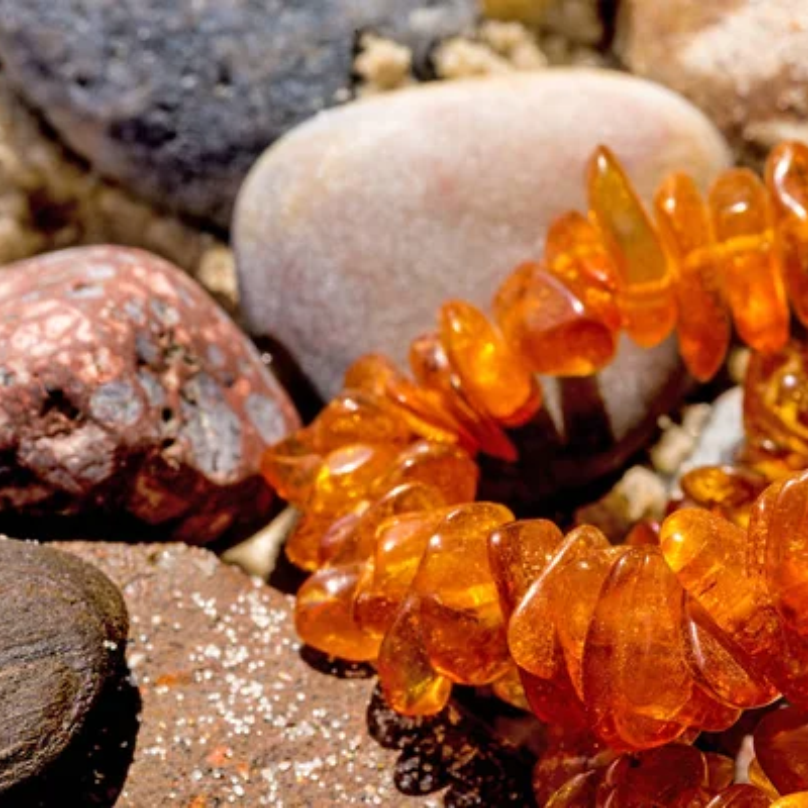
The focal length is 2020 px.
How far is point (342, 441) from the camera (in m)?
0.130
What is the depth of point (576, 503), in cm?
14.2
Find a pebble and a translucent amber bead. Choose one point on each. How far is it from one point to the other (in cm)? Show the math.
Pebble: at (459, 231), depth ≈ 13.8 cm
Translucent amber bead: at (693, 275), depth ≈ 12.9 cm
Offset in the image plane ≈ 1.5 cm
Depth offset = 13.8 − 12.9 = 0.9 cm
Straight-line distance = √(offset in the image plane² + depth offset²) = √(1.5² + 0.9²) = 1.7 cm
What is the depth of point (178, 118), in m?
0.143
